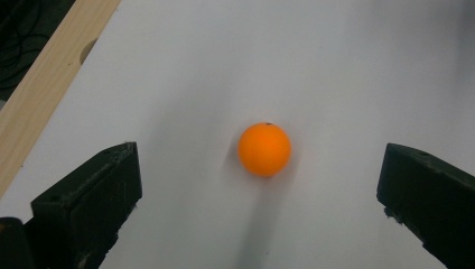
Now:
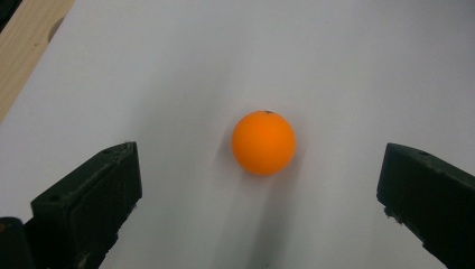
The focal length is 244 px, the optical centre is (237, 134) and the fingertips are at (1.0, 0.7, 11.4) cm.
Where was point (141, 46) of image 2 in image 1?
[159, 65]
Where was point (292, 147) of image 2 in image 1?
[288, 152]
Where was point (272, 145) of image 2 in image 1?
[271, 151]
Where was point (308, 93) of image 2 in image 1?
[304, 107]
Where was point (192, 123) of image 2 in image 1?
[202, 133]
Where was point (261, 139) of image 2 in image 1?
[262, 146]
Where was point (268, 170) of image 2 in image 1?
[267, 173]
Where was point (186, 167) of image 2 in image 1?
[197, 170]
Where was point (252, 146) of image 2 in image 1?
[254, 151]
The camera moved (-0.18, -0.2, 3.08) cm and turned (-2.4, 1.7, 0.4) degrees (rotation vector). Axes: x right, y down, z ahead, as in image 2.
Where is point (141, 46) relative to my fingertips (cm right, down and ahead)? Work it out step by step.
Match in image 1: (159, 65)
Lens distortion: small
With the camera's turn undone = (159, 65) rotated by (2.4, -1.7, -0.4) degrees = (149, 54)
Disparity in x = 149 − 141 = 8 px, too small to triangulate
Estimated depth ≈ 22.4 cm
Right of the camera = (x − centre x) × depth / focal length = (141 − 237) × 22.4 / 244 = -8.8 cm
Down from the camera = (y − centre y) × depth / focal length = (46 − 134) × 22.4 / 244 = -8.1 cm
From the fingertips = (right, down, depth) − fingertips = (-8.8, -8.1, 22.4) − (1.0, 0.7, 11.4) = (-9.8, -8.8, 11.0) cm
Is that point where the fingertips would close? no
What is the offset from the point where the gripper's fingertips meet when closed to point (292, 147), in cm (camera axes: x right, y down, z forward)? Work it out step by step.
Match in image 1: (288, 152)
Lens distortion: small
With the camera's turn undone = (288, 152) rotated by (2.4, -1.7, -0.4) degrees = (280, 141)
Disparity in x = 280 − 292 = -12 px
Pixels from centre = 280 − 237 = 43 px
Depth = (focal length × move right − pixels from centre × move ahead) / disparity = (244 × (-0.18) − 43 × 3.08) / (-12) = (-43.92 − 132.44) / (-12) = -176.36 / (-12) = 14.7 cm
Right of the camera = (x − centre x) × depth / focal length = (292 − 237) × 14.7 / 244 = 3.3 cm
Down from the camera = (y − centre y) × depth / focal length = (147 − 134) × 14.7 / 244 = 0.8 cm
From the fingertips = (right, down, depth) − fingertips = (3.3, 0.8, 14.7) − (1.0, 0.7, 11.4) = (2.3, 0.1, 3.3) cm
Is that point where the fingertips would close? no
